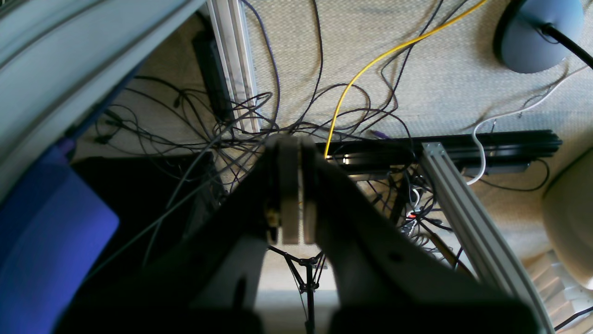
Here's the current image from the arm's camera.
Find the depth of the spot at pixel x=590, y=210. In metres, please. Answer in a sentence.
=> The camera is separated from the spot at pixel x=590, y=210 by 0.768 metres.
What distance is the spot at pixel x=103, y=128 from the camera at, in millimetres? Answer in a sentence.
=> Measured from the camera, the spot at pixel x=103, y=128 is 745 millimetres away.
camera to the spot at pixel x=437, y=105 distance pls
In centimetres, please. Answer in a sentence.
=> From the lens, the spot at pixel x=437, y=105 is about 68.7 centimetres away.
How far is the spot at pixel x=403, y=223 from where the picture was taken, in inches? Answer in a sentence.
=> The spot at pixel x=403, y=223 appears at a camera distance of 32.0 inches.
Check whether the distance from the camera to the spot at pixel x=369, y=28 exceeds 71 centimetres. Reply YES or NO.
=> NO.
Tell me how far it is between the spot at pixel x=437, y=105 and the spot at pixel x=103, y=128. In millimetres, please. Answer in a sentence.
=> From the spot at pixel x=437, y=105 to the spot at pixel x=103, y=128 it is 956 millimetres.
